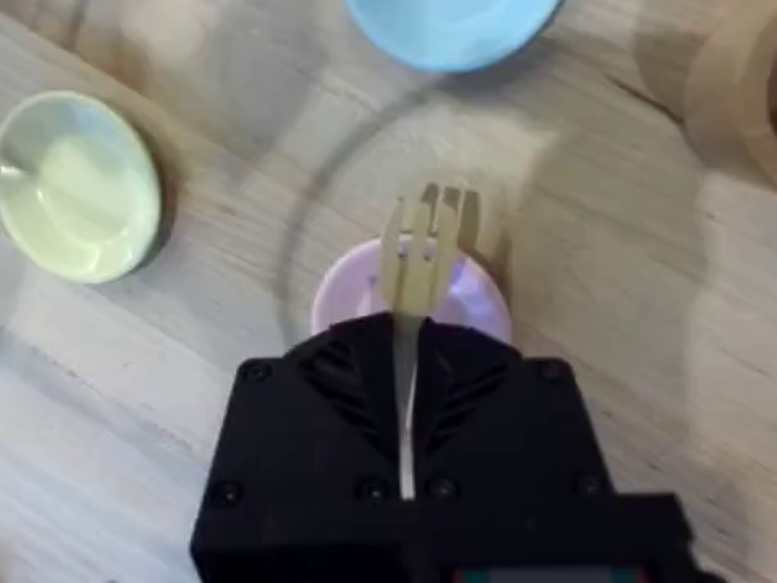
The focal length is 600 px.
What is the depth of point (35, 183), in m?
0.259
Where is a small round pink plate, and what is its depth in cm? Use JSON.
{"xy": [474, 308], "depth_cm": 22.4}
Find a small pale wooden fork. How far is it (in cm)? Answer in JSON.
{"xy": [416, 272], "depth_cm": 20.3}
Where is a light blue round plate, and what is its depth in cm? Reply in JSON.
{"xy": [448, 35], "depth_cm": 20.5}
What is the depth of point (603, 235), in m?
0.217
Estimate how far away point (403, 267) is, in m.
0.204
